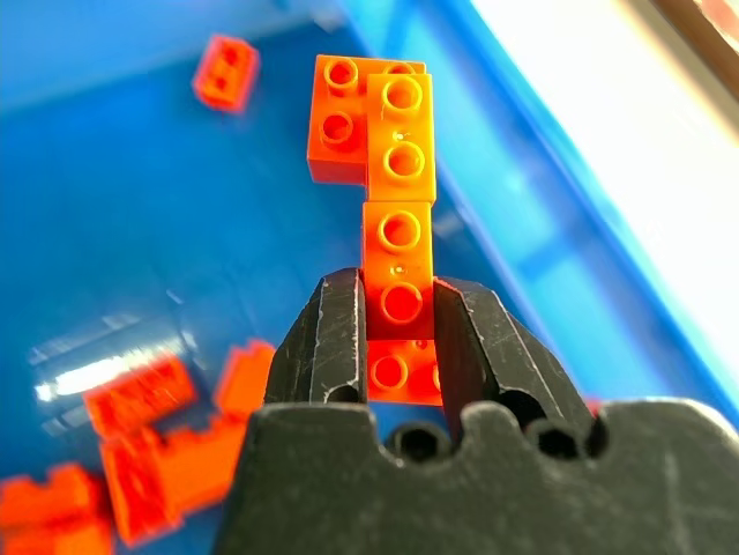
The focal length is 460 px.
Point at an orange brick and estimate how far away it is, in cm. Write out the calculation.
Position in the image: (396, 228)
Opposite edges: (396, 203), (399, 338)
Apparent size = sqrt((399 - 396)^2 + (338 - 203)^2) = 135 px
True size ≈ 3.2 cm
Depth = focal length * true size / apparent size = 460 * 3.2 / 135 = 10.9 cm
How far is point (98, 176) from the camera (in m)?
0.190
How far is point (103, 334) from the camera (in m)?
0.169
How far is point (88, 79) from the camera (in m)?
0.197
